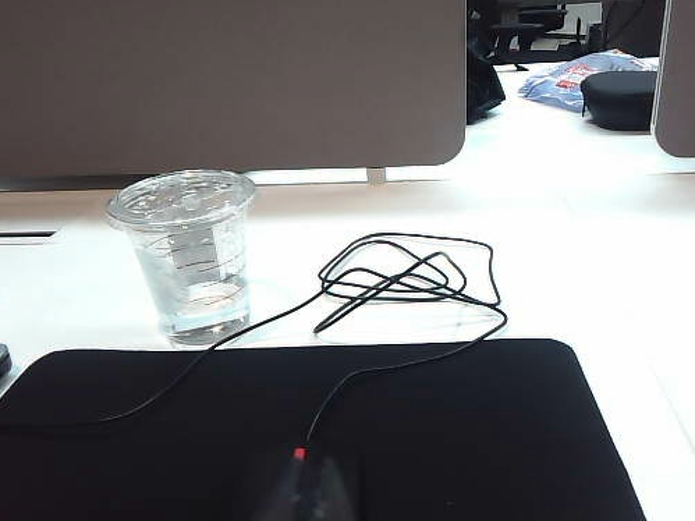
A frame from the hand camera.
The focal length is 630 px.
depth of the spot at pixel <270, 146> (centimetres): 71.4
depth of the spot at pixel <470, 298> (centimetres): 47.6
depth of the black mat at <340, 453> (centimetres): 33.6
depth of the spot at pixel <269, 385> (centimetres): 39.6
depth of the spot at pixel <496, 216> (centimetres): 61.3
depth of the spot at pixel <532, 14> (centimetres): 338.7
